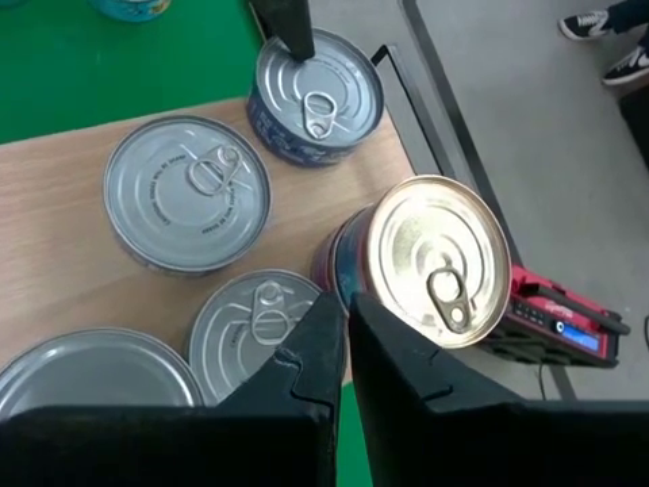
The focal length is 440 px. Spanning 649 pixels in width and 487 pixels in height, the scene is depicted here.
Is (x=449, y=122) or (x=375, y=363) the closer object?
(x=375, y=363)

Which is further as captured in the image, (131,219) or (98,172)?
(98,172)

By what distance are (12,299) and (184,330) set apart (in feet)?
0.281

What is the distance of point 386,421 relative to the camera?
3.03 inches

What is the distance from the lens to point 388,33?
5.591ft

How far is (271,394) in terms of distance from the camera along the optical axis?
0.061 metres

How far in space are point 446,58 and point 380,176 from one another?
1.702m

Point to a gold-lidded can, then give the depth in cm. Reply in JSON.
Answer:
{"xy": [436, 264], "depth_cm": 21.9}

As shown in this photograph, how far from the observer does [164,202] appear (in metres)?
0.224

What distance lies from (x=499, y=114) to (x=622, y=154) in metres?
0.735

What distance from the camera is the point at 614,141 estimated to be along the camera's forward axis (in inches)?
82.61

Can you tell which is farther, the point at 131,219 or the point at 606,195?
the point at 606,195

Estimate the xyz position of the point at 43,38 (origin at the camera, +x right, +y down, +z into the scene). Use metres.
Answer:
(-0.252, -0.184, 0.382)

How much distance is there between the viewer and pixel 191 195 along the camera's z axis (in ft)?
0.758

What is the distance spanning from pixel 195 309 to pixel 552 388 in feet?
5.527

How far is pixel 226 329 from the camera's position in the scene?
22.1 cm

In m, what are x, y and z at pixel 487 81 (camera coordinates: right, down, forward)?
(0.685, -0.680, 1.858)

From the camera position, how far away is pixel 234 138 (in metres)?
0.245
